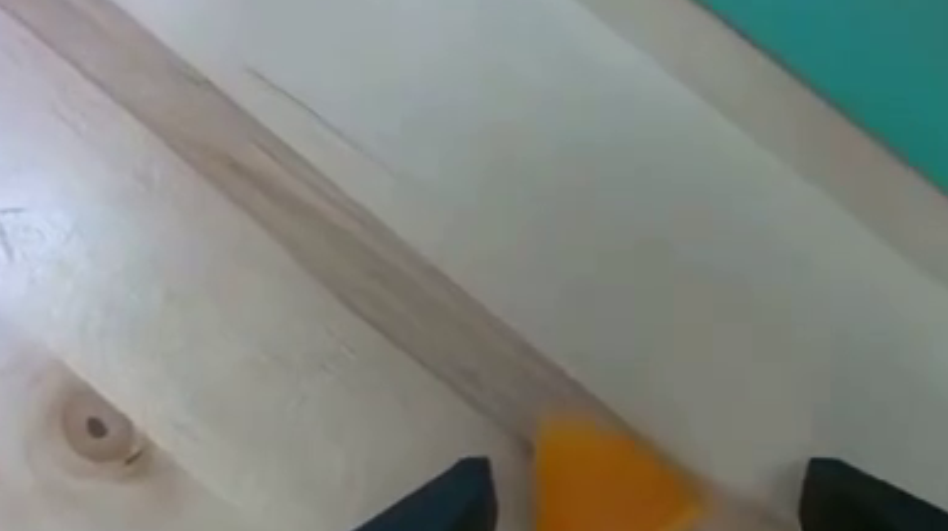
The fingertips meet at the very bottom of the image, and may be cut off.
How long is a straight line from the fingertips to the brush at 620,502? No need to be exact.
approximately 1 cm
